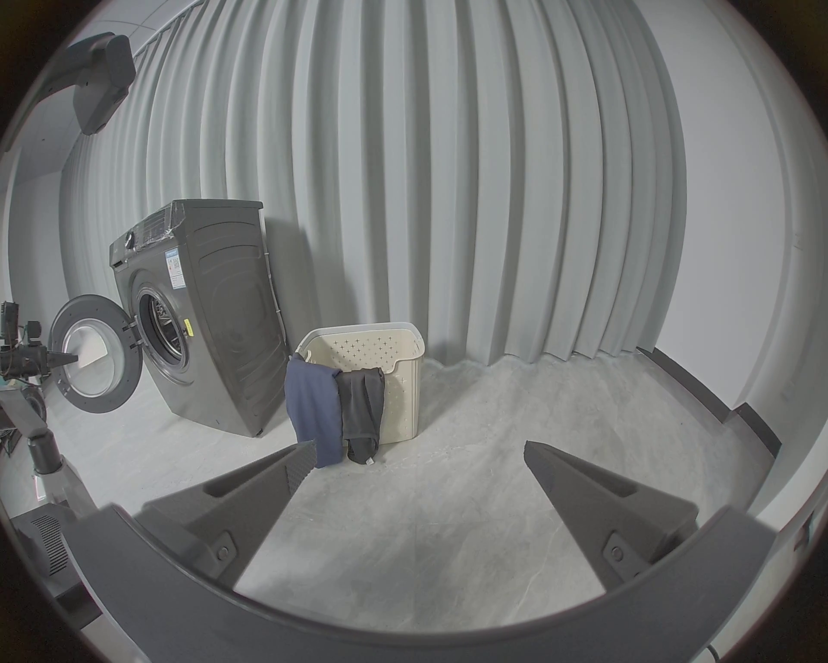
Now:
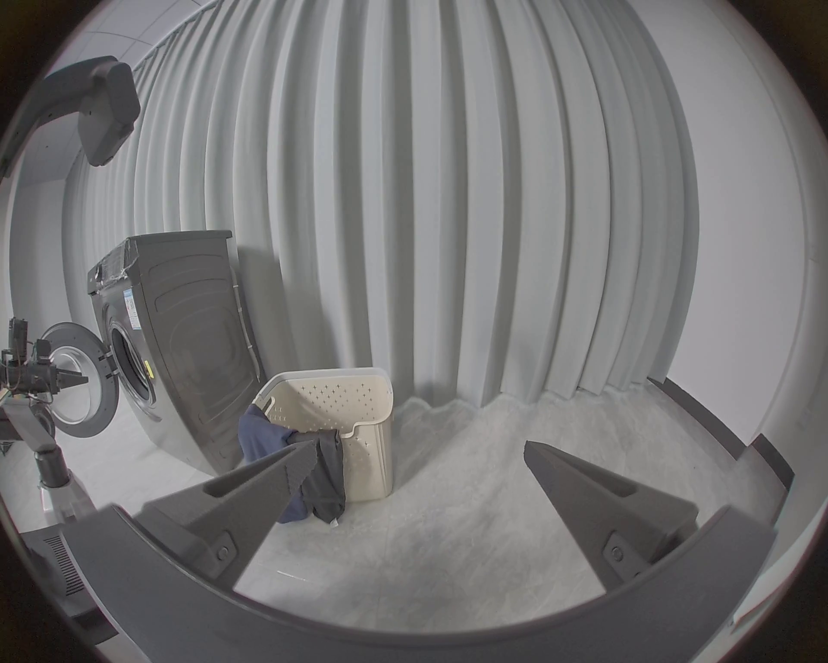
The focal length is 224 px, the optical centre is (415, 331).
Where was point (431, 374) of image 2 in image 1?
[444, 335]
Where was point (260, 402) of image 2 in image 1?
[301, 353]
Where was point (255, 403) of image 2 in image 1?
[298, 353]
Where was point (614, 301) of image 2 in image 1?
[605, 273]
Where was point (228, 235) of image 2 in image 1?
[260, 205]
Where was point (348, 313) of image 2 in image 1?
[372, 278]
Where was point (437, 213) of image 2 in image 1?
[453, 191]
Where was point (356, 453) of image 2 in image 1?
[393, 390]
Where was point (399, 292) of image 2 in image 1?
[419, 259]
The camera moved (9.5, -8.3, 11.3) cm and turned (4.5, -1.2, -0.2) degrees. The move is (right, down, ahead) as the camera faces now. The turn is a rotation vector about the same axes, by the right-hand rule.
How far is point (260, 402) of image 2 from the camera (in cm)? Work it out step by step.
In image 1: (301, 353)
Lens distortion: too large to triangulate
Depth by eye ≈ 53.7 cm
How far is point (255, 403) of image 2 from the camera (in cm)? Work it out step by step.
In image 1: (298, 353)
Lens distortion: too large to triangulate
Depth by eye ≈ 51.5 cm
